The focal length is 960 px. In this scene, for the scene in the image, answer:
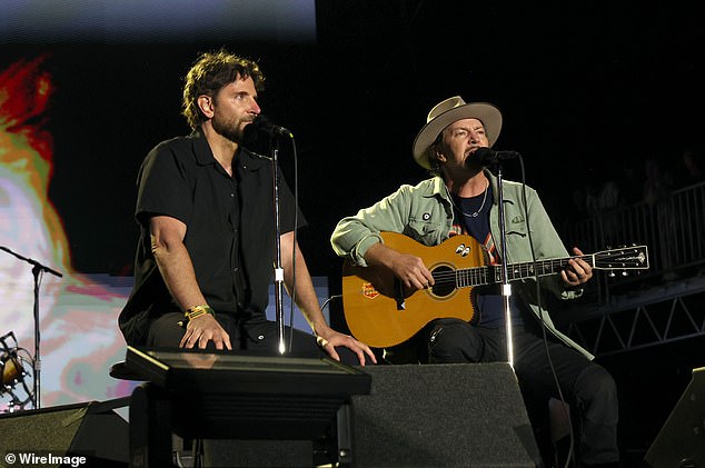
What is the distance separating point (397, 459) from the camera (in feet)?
8.81

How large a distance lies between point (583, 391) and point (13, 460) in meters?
2.13

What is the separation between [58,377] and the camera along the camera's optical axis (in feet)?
20.0

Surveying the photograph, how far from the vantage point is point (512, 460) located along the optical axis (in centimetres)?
275

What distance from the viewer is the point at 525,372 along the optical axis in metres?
4.06

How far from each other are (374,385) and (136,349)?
2.80 ft

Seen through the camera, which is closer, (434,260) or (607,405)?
(607,405)

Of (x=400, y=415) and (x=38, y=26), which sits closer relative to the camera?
(x=400, y=415)

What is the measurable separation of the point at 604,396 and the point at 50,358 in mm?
3769

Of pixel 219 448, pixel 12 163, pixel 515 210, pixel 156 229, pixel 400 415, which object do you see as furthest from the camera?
pixel 12 163

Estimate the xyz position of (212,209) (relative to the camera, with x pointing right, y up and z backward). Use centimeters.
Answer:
(-55, 10, -380)

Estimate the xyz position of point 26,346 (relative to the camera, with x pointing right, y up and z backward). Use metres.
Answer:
(-2.07, -0.71, -6.09)

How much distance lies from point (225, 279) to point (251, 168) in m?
0.52

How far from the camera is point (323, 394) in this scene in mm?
2070

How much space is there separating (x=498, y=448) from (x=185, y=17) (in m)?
4.55

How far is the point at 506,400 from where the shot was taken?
2854mm

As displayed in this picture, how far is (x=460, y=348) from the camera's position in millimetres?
3918

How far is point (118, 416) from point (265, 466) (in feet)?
3.05

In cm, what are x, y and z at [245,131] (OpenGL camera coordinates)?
(-43, 41, -382)

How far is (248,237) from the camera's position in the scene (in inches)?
152

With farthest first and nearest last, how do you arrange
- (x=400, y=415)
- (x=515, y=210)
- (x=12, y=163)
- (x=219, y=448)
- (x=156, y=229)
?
(x=12, y=163) > (x=515, y=210) > (x=156, y=229) > (x=400, y=415) > (x=219, y=448)

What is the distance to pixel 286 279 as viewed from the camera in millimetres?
4043

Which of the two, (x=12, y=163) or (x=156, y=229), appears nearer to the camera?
(x=156, y=229)
